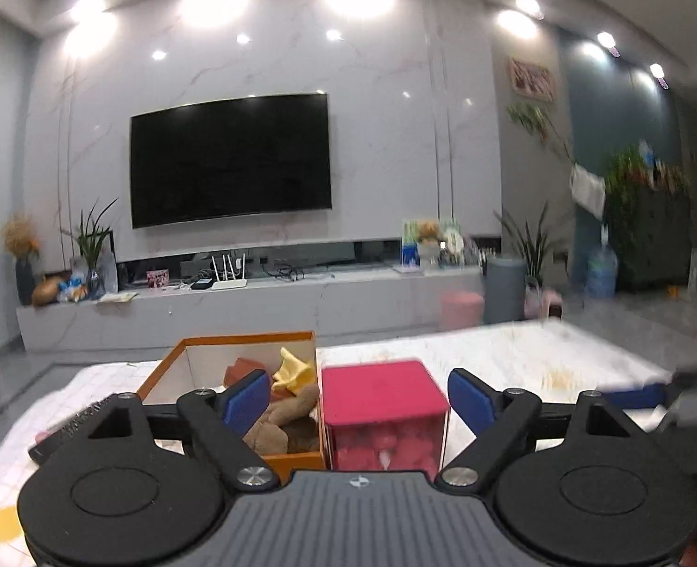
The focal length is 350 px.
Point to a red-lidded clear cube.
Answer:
(385, 414)

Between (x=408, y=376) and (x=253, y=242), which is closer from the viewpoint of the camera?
(x=408, y=376)

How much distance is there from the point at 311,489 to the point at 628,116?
3.704m

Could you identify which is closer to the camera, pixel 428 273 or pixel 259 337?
pixel 259 337

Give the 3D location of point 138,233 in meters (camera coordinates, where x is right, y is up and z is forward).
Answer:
(-1.277, 0.309, 1.837)

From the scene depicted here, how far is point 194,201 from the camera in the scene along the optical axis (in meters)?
1.776

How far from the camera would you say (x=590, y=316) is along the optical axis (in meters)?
1.895

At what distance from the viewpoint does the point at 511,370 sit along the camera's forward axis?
0.569m

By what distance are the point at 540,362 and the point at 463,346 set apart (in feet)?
0.557

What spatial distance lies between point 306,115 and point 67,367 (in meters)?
1.949

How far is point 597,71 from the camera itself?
2069 mm

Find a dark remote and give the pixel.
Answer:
[60,437]

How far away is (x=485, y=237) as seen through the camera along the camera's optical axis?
2195 millimetres

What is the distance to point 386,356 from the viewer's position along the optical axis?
67.3 centimetres

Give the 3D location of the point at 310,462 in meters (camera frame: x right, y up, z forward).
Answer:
(-0.029, -0.134, 0.238)

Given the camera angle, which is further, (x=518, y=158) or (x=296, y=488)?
(x=518, y=158)

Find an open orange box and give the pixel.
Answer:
(292, 461)

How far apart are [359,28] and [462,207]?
1350 millimetres

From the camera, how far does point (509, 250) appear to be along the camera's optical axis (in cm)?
223.0

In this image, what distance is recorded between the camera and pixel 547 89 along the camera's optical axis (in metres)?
2.050

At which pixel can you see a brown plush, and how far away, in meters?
(282, 419), 0.299 meters
